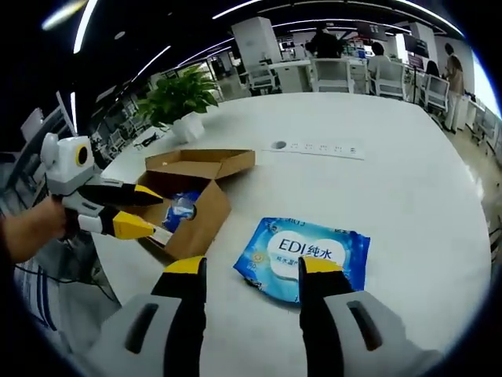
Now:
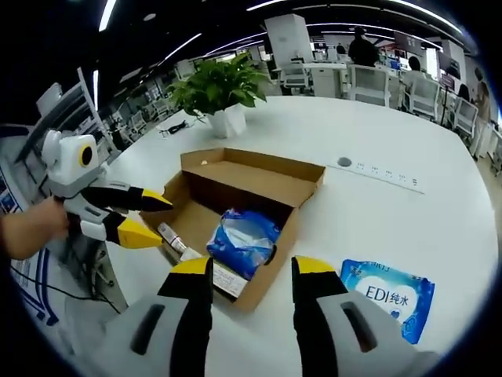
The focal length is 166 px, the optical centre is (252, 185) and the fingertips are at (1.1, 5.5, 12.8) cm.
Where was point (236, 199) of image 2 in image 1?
[185, 186]
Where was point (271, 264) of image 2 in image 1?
[194, 220]
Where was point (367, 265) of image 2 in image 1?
[281, 221]
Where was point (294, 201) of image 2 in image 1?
[215, 176]
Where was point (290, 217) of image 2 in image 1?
[208, 187]
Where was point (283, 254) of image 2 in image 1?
[215, 220]
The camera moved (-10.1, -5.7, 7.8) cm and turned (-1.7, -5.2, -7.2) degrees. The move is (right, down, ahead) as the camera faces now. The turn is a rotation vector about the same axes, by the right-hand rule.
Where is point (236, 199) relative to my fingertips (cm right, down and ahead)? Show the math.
Same point in image 1: (185, 186)
Lens distortion: too large to triangulate
Depth by eye ≈ 30.5 cm
Right of the camera = (x - centre x) · depth / focal length = (236 - 252) · 30.5 / 166 = -2.9 cm
Down from the camera = (y - centre y) · depth / focal length = (199 - 185) · 30.5 / 166 = 2.6 cm
Offset = (right, down, depth) - fingertips = (-2.9, 2.6, 30.5) - (1.1, 5.5, 12.8) = (-4.0, -2.9, 17.7) cm
Is that point where the fingertips would close? no
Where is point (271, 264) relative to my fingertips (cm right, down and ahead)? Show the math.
Same point in image 1: (194, 220)
Lens distortion: too large to triangulate
Depth by eye ≈ 19.3 cm
Right of the camera ≈ 2.5 cm
Down from the camera ≈ 10.1 cm
Offset = (right, down, depth) - fingertips = (2.5, 10.1, 19.3) - (1.1, 5.5, 12.8) = (1.4, 4.6, 6.5) cm
Is that point where the fingertips would close? no
